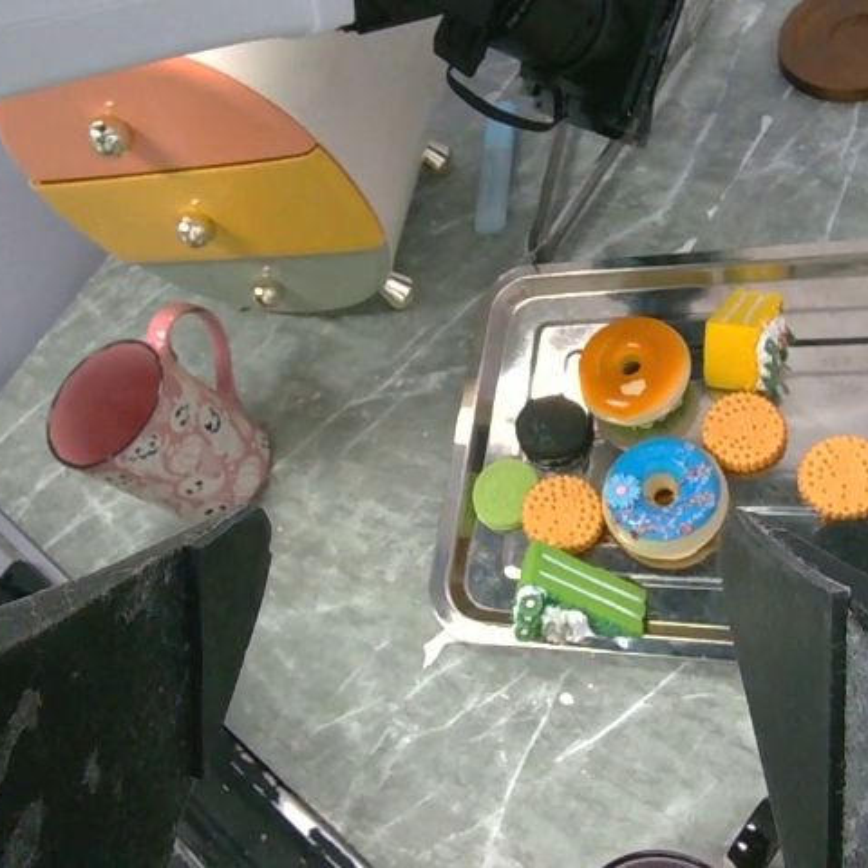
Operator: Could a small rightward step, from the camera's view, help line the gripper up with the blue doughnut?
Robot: yes
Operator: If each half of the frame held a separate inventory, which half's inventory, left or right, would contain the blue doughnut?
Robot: right
